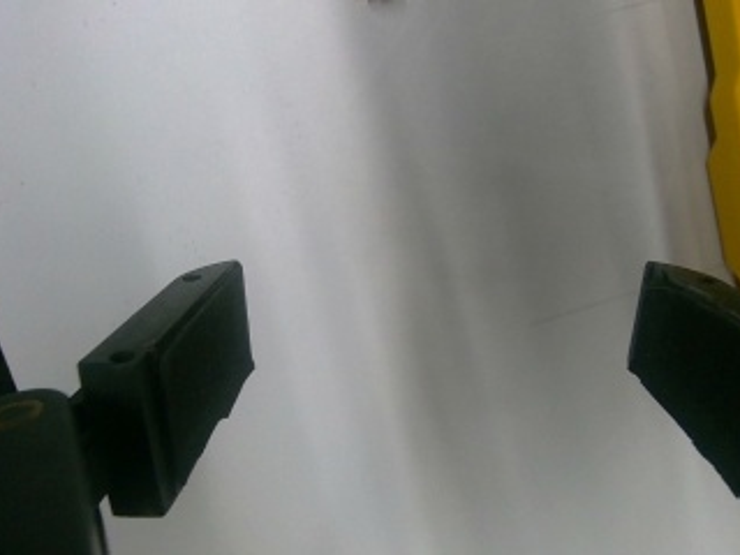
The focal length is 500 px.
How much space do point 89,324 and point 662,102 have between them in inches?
10.17

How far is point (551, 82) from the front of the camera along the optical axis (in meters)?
0.207

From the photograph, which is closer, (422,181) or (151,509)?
(151,509)

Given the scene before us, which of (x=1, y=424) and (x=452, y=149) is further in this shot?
(x=452, y=149)

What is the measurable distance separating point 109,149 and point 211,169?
0.039 metres

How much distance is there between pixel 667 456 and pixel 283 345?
18.7 cm

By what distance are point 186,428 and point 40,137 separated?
0.173 m

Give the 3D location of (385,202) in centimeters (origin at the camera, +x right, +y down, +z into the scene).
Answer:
(0.7, -3.1, 20.9)

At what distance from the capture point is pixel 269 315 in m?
0.212

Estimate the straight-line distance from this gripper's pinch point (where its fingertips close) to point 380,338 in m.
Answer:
0.107

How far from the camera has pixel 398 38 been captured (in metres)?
0.201

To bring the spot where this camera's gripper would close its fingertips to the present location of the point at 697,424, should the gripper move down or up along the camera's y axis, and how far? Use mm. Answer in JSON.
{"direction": "down", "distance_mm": 19}

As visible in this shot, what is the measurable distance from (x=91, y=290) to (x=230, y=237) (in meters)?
0.059

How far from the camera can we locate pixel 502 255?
215 mm

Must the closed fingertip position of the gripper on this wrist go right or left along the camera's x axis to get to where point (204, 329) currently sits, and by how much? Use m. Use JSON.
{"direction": "left", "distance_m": 0.043}

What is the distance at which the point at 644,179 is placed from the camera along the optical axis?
214 mm

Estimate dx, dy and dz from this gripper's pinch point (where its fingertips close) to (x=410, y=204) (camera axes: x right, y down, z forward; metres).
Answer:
(0.002, -0.037, 0.098)

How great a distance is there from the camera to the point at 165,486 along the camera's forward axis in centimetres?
7.3

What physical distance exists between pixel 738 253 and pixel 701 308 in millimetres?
166

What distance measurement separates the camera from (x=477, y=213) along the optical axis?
212 millimetres

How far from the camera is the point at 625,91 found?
209mm

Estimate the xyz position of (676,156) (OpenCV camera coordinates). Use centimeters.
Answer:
(13.5, -5.4, 21.3)

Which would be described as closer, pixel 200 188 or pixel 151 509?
pixel 151 509

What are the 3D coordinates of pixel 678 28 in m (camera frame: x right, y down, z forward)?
(0.133, -0.107, 0.207)

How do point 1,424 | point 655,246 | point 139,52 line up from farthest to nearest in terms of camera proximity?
point 655,246 → point 139,52 → point 1,424

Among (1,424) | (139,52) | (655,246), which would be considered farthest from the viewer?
(655,246)

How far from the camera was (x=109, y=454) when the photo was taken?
0.232 ft
